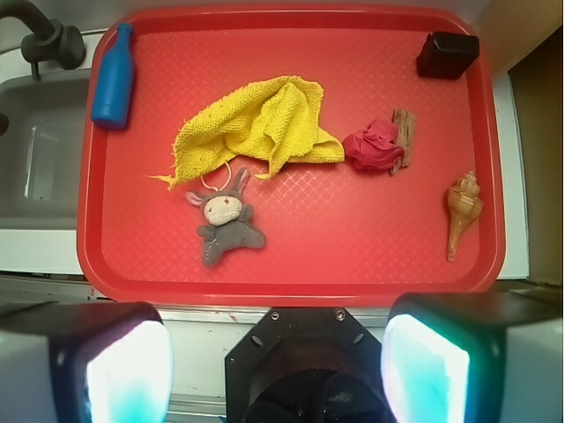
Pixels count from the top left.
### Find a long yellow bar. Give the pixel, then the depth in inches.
No long yellow bar in view

### Where in the image can you see the blue bottle?
(115, 75)

### Where in the image do you see a red wad, and how far from the camera (in inches)?
(374, 147), 10.4 in

### Say the depth of the spot at pixel (216, 81). I need it in inches.
12.0

### Find the grey plush mouse and give the pixel.
(226, 220)

